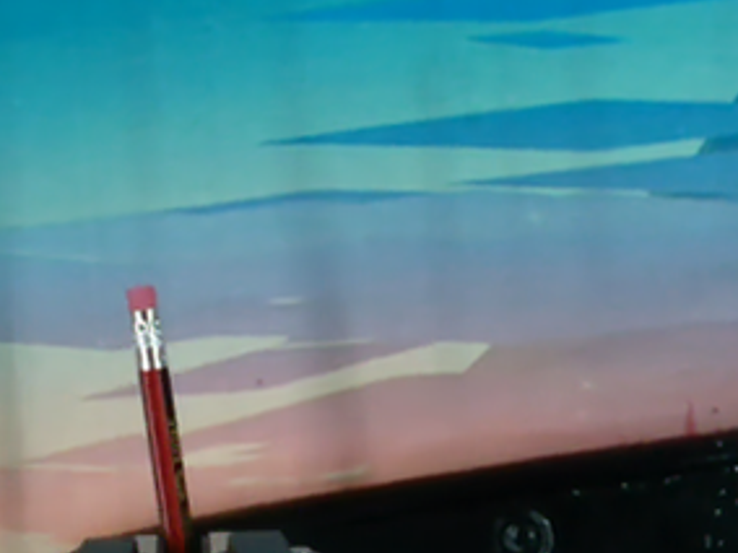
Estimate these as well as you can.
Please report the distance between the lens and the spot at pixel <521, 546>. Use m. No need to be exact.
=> 0.32 m
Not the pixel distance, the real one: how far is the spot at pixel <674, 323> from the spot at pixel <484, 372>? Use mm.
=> 52 mm
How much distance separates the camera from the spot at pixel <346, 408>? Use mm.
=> 325 mm
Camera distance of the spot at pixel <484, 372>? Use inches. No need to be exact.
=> 13 in
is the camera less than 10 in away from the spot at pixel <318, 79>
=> nope
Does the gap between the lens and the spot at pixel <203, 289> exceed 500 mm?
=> nope
